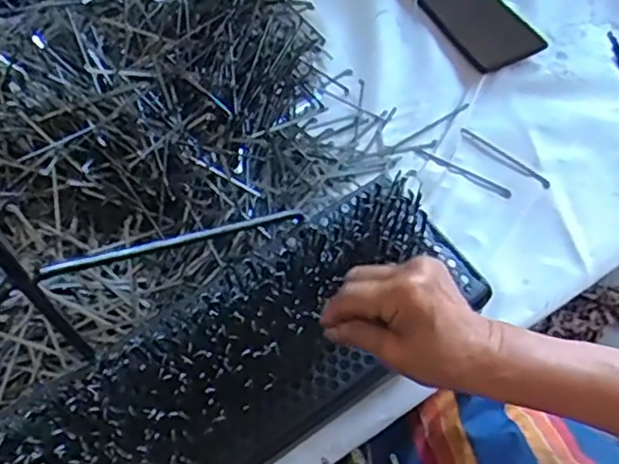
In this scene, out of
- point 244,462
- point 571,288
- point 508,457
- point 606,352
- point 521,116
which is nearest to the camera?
point 606,352

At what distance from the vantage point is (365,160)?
0.71 metres

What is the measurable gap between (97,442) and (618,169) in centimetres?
58.7

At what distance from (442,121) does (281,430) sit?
399 millimetres

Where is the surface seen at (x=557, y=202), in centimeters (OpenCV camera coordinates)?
(25.6, -3.1, 69.7)

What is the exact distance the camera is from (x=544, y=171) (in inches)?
27.96

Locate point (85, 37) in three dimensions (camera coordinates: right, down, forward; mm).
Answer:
(-244, -211, 719)

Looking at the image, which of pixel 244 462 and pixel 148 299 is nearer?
pixel 244 462

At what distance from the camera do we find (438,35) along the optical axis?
79.7 centimetres

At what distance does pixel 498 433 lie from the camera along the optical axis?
0.59 meters

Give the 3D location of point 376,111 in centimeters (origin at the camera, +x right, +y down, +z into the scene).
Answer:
(7.6, -13.6, 75.8)

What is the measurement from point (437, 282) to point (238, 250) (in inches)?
10.11

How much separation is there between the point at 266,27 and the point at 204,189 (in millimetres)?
188

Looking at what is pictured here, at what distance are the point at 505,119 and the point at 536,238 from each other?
0.488ft

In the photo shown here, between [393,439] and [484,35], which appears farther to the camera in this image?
[484,35]

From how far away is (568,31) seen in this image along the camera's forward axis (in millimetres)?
813

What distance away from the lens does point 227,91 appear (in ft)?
2.14

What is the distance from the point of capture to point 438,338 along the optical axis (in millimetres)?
420

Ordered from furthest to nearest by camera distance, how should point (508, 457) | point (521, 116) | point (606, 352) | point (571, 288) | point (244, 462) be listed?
point (521, 116) → point (571, 288) → point (508, 457) → point (244, 462) → point (606, 352)

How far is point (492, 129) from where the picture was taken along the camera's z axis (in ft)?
2.42

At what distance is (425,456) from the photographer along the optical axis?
2.000 feet

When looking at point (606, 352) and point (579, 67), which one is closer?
point (606, 352)

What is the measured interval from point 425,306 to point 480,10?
527 millimetres
